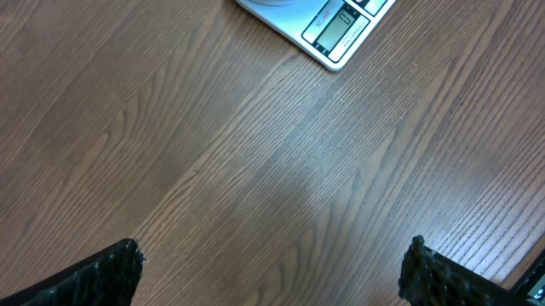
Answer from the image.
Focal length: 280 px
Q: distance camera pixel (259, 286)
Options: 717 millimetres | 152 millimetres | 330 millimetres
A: 330 millimetres
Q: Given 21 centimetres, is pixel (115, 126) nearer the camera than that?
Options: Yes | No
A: No
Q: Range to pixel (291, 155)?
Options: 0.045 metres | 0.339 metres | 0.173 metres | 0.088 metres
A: 0.339 metres
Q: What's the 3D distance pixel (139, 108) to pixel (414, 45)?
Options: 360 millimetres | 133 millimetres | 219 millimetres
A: 360 millimetres
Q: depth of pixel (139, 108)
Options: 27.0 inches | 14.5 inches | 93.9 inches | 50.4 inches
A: 14.5 inches
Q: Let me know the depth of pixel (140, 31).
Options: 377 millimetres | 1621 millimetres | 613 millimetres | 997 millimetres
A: 377 millimetres
